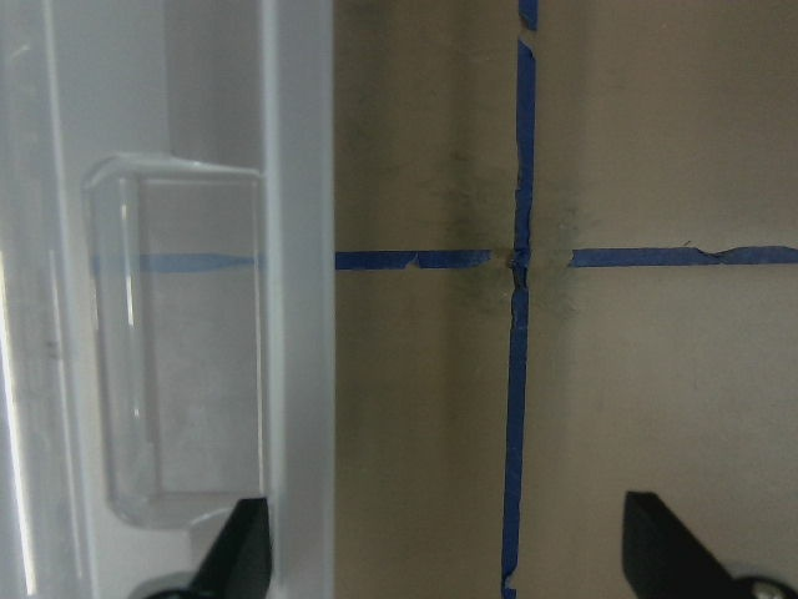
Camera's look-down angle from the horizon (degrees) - 79 deg
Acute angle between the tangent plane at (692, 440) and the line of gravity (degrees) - 90 deg
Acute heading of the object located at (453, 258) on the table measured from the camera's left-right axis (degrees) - 1 deg
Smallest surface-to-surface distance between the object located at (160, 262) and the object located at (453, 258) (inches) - 1.7 inches
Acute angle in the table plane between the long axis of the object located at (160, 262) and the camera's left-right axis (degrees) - 0 deg
